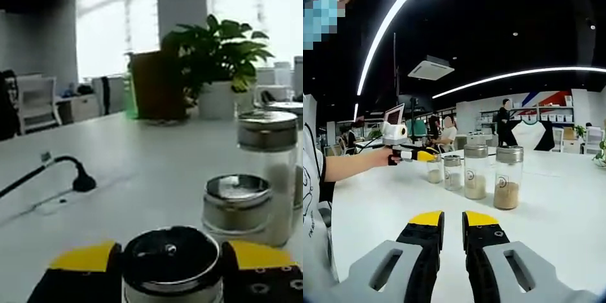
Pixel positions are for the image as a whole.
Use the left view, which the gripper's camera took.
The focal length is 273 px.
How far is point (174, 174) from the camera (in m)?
0.45
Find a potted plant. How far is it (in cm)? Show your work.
Position in the image: (207, 60)
Edges: (169, 34), (248, 86)
Size in pixels = √((248 − 169)² + (86 − 34)²) = 95 px
Actual size ≈ 33.4 cm
Distance = focal length × actual size ÷ size in pixels = 273 × 33.4 ÷ 95 = 96.0 cm
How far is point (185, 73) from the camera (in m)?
0.95
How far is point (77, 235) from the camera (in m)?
0.27
